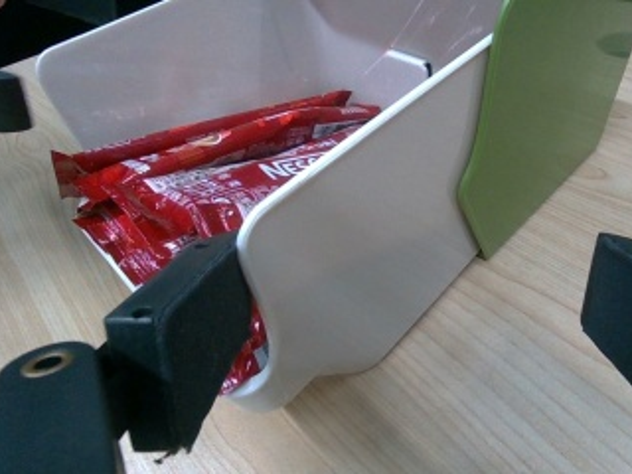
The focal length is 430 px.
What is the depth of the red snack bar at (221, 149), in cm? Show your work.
Actual size ≈ 14.1 cm
Opposite edges: (79, 191), (370, 106)
Size in the image = √((370 - 79)² + (191 - 106)²) = 303 px
Distance from the camera = focal length × actual size / size in the image = 430 × 14.1 / 303 = 20.0 cm
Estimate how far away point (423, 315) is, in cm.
19.7
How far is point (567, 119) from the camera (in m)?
0.197
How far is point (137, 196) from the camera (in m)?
0.158
